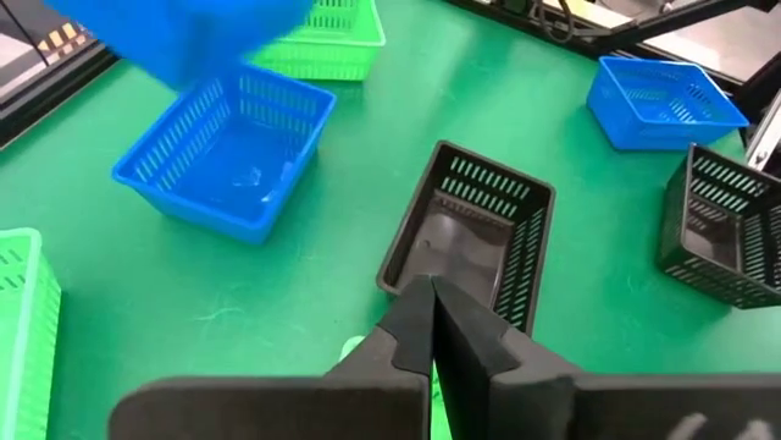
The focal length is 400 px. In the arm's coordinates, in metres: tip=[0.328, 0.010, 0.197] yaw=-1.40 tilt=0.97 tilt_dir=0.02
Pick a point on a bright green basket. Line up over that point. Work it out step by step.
Bright green basket: at (28, 282)
Spot straight below the gripper: (346, 412)
Offset right in the image ≈ -0.192 m
Offset up in the image ≈ 0.052 m
Image right, in the arm's axes = (cos(yaw), sin(yaw)) = (cos(-1.40), sin(-1.40)) = (0.170, -0.985)
Image up, in the arm's axes = (-sin(yaw), cos(yaw)) = (0.985, 0.170)
Move = offset right × image right + offset up × image up = -0.192 × (0.170, -0.985) + 0.052 × (0.985, 0.170) = (0.019, 0.198) m
New position = tip + move = (0.328, 0.010) + (0.019, 0.198) = (0.347, 0.208) m
Length of the move = √(0.019² + 0.198²) = 0.199 m
Lined up to begin with (within 0.02 m)? 0.199 ≥ 0.02, so no
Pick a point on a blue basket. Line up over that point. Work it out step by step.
Blue basket: at (217, 159)
Spot straight below the gripper: (346, 412)
Offset right in the image ≈ -0.128 m
Offset up in the image ≈ 0.197 m
Image right, in the arm's axes = (cos(yaw), sin(yaw)) = (cos(-1.40), sin(-1.40)) = (0.170, -0.985)
Image up, in the arm's axes = (-sin(yaw), cos(yaw)) = (0.985, 0.170)
Move = offset right × image right + offset up × image up = -0.128 × (0.170, -0.985) + 0.197 × (0.985, 0.170) = (0.172, 0.160) m
New position = tip + move = (0.328, 0.010) + (0.172, 0.160) = (0.500, 0.170) m
Length of the move = √(0.172² + 0.160²) = 0.235 m
Lined up to begin with (within 0.02 m)? 0.235 ≥ 0.02, so no
